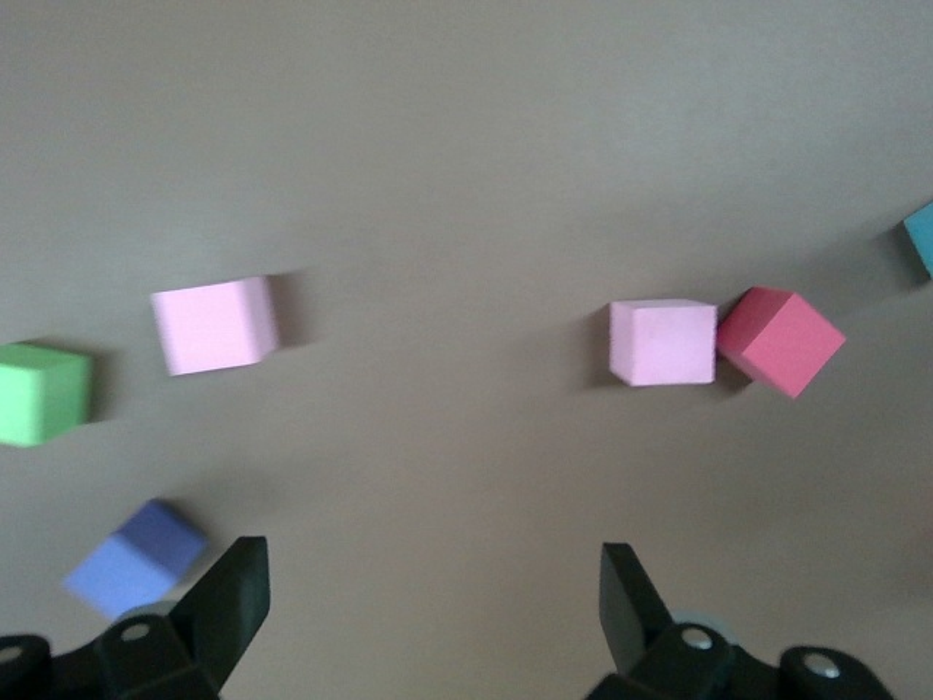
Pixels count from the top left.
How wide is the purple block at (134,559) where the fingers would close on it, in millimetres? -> Around 61 mm
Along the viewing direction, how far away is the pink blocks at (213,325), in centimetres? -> Around 40.0 cm
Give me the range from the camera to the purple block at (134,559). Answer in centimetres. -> Around 43.5 cm
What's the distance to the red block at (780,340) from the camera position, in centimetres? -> Around 43.3 cm
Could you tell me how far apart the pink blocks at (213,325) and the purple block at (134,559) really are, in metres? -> Around 0.199 m
